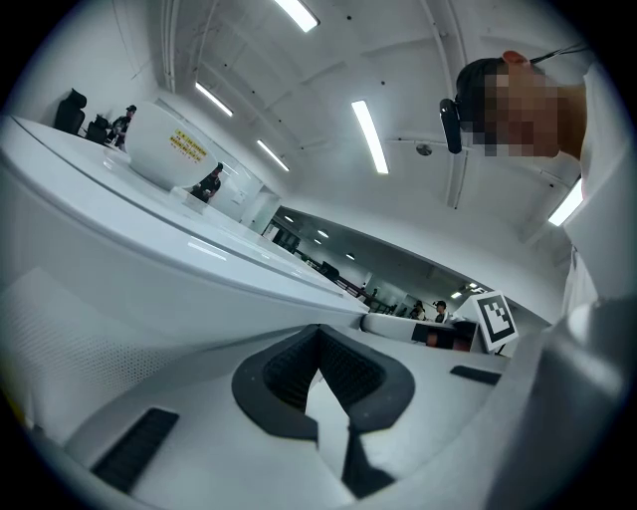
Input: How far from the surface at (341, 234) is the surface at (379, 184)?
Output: Straight line: 212.9 centimeters.
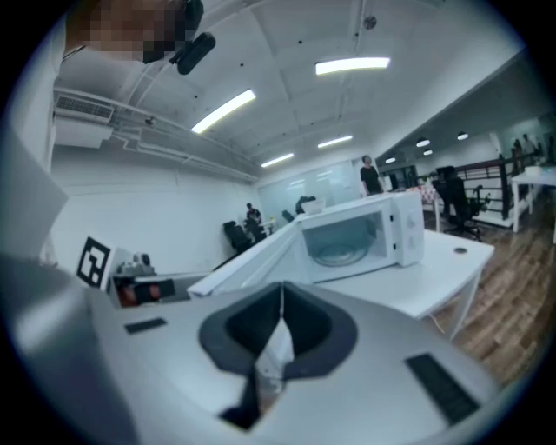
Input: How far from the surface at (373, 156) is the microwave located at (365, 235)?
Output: Straight line: 577.1 centimeters.
